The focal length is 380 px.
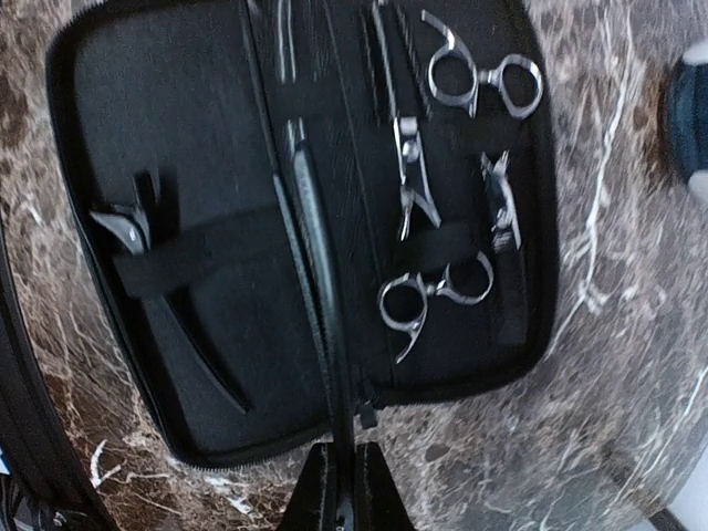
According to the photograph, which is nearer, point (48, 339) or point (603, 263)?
point (48, 339)

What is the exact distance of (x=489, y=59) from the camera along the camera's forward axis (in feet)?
0.475

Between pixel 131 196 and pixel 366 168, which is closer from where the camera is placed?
pixel 131 196

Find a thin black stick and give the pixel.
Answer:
(315, 254)

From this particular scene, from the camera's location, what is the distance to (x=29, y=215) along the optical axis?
0.145 metres

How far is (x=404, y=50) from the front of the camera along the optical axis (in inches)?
5.53

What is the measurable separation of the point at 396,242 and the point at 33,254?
18.4 cm

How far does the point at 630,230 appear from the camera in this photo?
0.633 ft

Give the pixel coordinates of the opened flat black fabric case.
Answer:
(177, 145)

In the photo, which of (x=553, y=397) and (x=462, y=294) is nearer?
(x=462, y=294)

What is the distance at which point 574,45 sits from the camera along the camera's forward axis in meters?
0.156

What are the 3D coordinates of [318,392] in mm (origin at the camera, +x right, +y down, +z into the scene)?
(-13, 62, 181)

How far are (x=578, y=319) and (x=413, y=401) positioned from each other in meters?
0.118

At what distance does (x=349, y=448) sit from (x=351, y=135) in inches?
4.67

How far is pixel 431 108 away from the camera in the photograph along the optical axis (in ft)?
0.492

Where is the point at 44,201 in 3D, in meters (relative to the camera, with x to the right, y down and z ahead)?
(-0.148, -0.032, 0.145)

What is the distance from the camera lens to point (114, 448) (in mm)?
189

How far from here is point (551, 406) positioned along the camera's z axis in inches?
8.80

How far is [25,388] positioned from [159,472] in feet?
0.336
